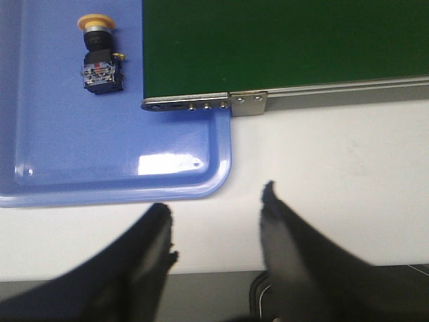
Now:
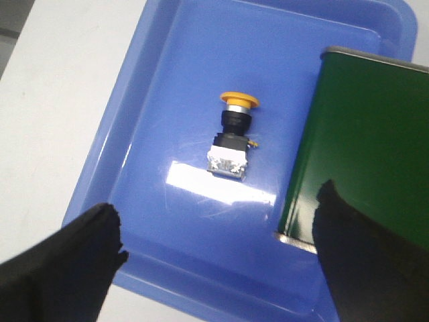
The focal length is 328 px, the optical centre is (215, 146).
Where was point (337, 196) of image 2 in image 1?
on the gripper
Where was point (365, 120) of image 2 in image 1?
out of view
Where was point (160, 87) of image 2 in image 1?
[30, 42]
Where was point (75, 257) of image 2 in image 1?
on the gripper
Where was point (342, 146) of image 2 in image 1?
[171, 18]
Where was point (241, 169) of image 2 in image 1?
[113, 76]
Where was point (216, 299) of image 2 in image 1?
[128, 185]
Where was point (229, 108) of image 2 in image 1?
[87, 30]
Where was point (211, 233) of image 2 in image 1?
[112, 141]
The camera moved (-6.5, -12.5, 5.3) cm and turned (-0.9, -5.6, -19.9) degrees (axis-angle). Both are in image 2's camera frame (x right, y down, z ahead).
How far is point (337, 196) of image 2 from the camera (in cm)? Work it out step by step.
Match in image 1: it moves with the camera, so can't triangulate
Depth by eye ≈ 10.9 cm
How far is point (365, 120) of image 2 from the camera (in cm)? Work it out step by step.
Match in image 1: out of view, so can't triangulate
Depth by eye ≈ 25.4 cm
